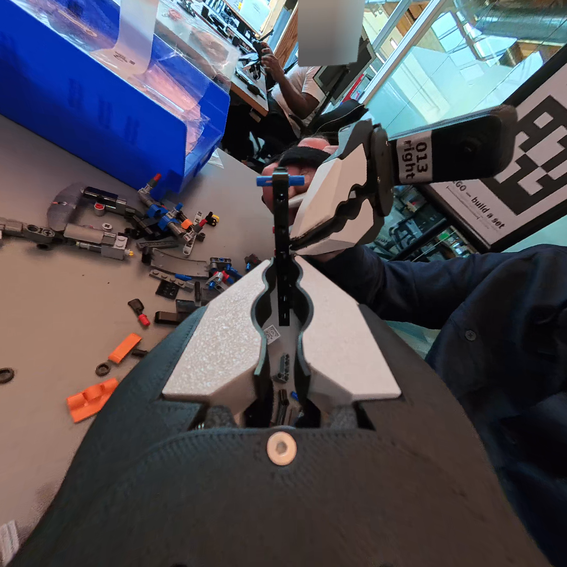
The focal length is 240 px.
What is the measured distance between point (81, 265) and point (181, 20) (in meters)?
0.356

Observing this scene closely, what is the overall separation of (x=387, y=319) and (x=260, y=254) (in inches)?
11.77

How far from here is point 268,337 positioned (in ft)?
0.853

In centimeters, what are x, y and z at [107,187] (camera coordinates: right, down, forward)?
(-18.7, -10.2, 25.3)

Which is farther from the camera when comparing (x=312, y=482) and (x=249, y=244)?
(x=249, y=244)

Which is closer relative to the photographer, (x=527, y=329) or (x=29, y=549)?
(x=29, y=549)

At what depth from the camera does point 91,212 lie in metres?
0.224

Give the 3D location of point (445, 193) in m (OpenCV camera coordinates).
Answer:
(0.381, -0.211, 0.559)

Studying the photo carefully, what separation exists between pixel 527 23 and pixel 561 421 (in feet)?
13.873

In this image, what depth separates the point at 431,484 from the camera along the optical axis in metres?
0.044

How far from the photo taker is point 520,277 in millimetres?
313

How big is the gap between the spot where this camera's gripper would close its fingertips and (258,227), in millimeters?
256

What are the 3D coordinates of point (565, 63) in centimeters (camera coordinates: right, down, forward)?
(48.8, -38.1, 41.2)

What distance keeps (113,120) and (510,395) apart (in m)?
0.510

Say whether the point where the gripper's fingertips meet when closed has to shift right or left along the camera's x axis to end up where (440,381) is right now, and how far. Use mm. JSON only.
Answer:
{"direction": "right", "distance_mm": 43}

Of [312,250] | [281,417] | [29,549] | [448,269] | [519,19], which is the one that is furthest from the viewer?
[519,19]

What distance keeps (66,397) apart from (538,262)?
50.4cm

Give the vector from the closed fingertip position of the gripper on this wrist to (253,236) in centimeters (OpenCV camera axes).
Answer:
(-4.6, -5.6, 21.4)

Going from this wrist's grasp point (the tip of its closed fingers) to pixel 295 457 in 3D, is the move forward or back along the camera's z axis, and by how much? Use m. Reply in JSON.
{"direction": "back", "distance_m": 0.104}

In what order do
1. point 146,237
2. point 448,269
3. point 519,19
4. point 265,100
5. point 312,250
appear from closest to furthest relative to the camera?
point 312,250, point 146,237, point 448,269, point 265,100, point 519,19

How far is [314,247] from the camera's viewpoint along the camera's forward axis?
0.455ft

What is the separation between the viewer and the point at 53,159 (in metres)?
0.234

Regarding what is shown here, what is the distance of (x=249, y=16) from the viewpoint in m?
4.704

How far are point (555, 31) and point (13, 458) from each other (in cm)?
428.6

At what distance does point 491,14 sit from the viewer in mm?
2757

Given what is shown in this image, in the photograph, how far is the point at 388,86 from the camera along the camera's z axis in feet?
11.088

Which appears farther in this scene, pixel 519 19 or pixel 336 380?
pixel 519 19
